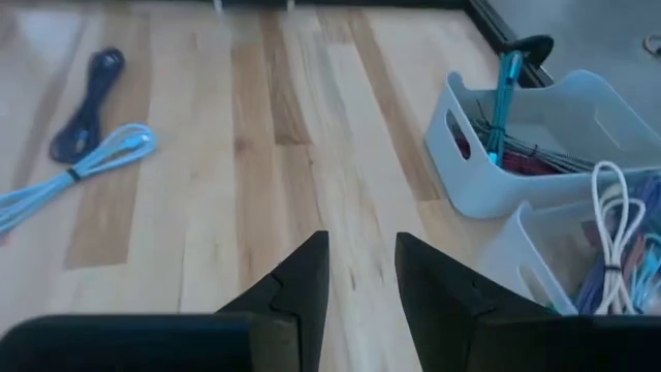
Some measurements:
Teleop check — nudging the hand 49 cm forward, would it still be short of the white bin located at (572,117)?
Nope.
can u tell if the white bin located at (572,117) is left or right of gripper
Right.
